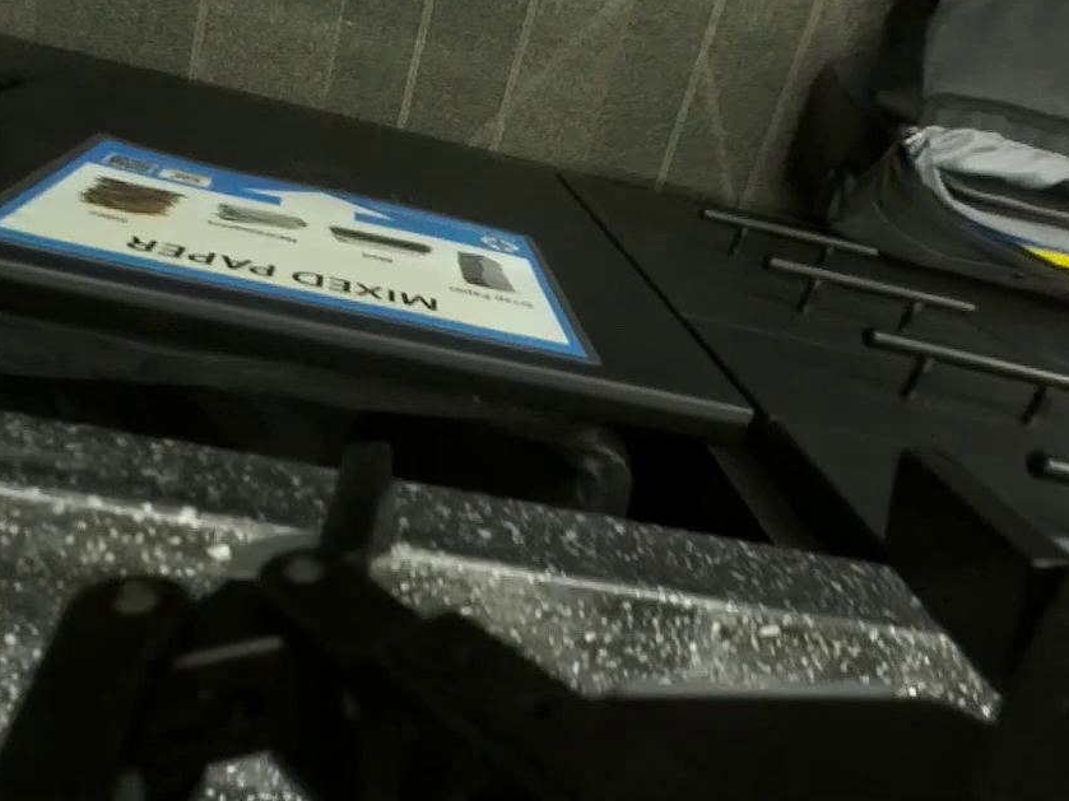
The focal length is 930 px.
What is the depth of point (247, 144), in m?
0.70
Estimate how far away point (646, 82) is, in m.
1.05
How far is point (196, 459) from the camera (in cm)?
24.2
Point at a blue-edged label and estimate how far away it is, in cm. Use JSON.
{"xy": [131, 206], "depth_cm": 48.3}
